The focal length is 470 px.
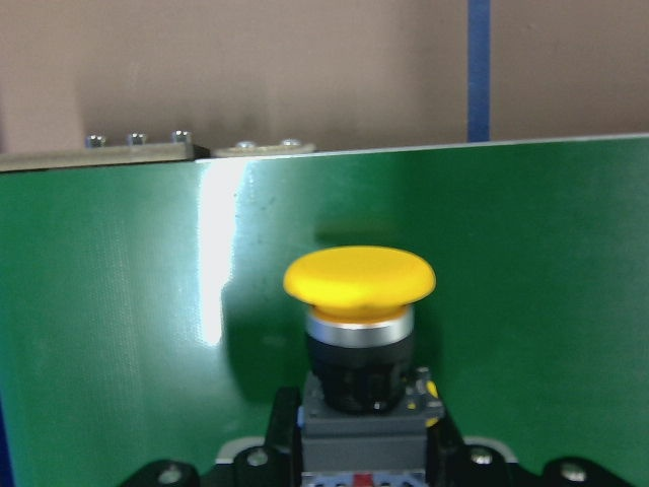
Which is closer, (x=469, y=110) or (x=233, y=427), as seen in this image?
(x=233, y=427)

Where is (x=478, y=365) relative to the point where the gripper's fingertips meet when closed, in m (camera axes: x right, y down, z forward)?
(0.039, -0.016, 0.000)

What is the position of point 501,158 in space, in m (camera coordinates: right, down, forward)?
(0.056, -0.028, 0.151)

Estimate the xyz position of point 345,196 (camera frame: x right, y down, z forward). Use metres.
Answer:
(0.006, -0.016, 0.153)

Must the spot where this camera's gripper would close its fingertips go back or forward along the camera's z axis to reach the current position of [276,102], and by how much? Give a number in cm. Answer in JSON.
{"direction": "forward", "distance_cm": 5.7}

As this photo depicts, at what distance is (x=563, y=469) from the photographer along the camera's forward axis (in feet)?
0.345

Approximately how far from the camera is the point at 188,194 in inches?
6.00

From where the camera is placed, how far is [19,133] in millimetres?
219

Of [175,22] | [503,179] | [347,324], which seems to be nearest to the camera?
[347,324]

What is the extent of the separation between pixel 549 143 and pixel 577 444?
4.11 inches

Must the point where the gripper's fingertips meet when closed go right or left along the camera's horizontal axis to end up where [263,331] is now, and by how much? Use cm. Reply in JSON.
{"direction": "left", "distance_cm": 3.4}

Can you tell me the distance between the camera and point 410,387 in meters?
0.136

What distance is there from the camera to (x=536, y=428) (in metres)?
0.163

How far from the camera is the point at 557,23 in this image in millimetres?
213

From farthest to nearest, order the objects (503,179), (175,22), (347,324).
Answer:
(175,22)
(503,179)
(347,324)

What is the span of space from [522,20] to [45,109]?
0.223m

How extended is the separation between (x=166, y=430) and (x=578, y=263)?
15.2 cm

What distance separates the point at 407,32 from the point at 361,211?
10.7 centimetres

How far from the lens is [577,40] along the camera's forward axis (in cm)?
21.3

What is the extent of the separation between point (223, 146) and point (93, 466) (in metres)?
0.140

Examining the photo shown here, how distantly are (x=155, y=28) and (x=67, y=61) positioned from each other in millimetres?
44

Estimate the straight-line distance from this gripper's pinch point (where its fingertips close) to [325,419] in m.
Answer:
0.042

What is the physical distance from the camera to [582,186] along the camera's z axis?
0.152m

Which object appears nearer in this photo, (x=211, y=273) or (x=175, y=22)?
(x=211, y=273)

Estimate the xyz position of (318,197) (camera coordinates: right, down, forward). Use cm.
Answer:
(-0.3, -1.6, 15.3)

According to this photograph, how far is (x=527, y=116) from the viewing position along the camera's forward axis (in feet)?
0.715
